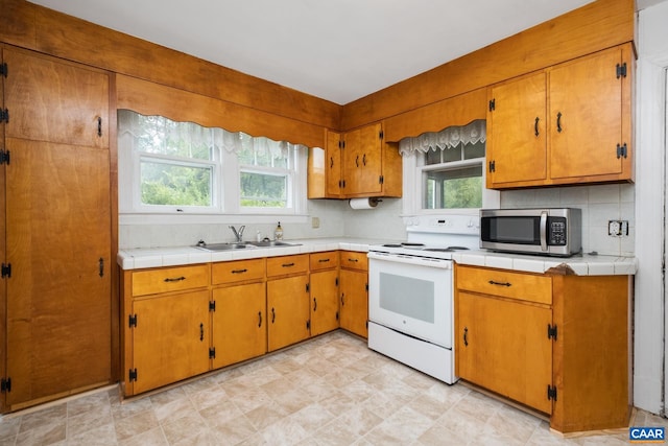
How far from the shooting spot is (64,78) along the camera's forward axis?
2.03 metres

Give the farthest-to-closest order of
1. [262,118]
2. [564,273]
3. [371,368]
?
[262,118] > [371,368] > [564,273]

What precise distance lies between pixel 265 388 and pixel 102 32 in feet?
8.87

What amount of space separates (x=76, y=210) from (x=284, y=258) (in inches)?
58.9

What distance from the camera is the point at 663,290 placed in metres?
1.89

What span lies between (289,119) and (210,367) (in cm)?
233

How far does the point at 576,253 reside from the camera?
2055 millimetres

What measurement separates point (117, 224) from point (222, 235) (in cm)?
90

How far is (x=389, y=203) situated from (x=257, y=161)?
4.95 ft

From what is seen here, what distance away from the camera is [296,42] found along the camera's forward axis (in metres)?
2.33

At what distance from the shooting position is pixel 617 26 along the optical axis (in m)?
1.80

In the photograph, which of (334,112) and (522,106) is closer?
(522,106)

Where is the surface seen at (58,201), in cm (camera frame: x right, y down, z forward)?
(-178, -14, 202)

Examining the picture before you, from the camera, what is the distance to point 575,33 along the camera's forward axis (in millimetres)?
1939

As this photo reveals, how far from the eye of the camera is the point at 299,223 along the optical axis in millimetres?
3584

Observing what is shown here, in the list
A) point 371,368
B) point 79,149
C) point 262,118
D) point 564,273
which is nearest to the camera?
point 564,273

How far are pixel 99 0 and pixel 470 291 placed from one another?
2.99 meters

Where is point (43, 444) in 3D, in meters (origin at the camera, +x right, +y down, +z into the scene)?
(-1.53, 1.16, 1.64)

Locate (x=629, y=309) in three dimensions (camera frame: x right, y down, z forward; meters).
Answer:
(1.80, 0.53, 1.90)

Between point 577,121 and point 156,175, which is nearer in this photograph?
point 577,121

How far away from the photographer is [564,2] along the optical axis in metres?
1.88

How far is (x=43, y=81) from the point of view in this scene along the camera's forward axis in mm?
1962
